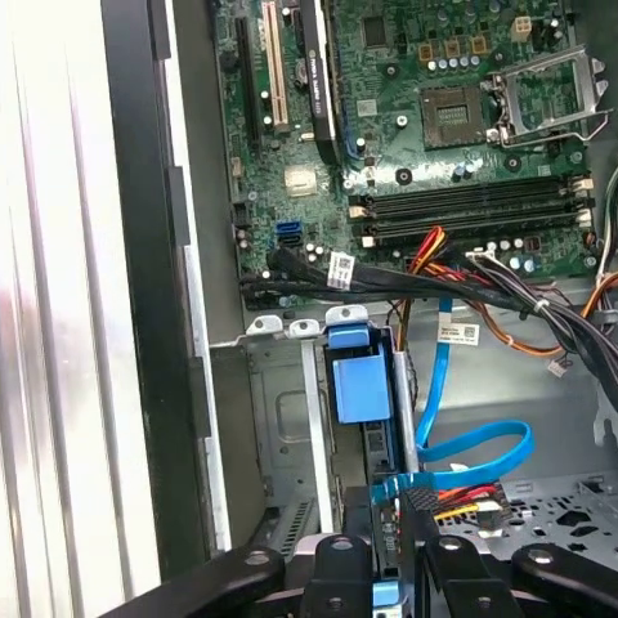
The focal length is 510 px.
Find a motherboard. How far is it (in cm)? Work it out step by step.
Position in the image: (386, 121)
Endpoints: (228, 141), (580, 138)
Size in the image = √((580 - 228)² + (141 - 138)²) = 352 px
True size ≈ 24.1 cm
Depth = focal length · true size / size in the image = 510 · 24.1 / 352 = 34.9 cm
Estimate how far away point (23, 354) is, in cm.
37.9
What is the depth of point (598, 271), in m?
0.334
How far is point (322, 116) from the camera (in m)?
0.286
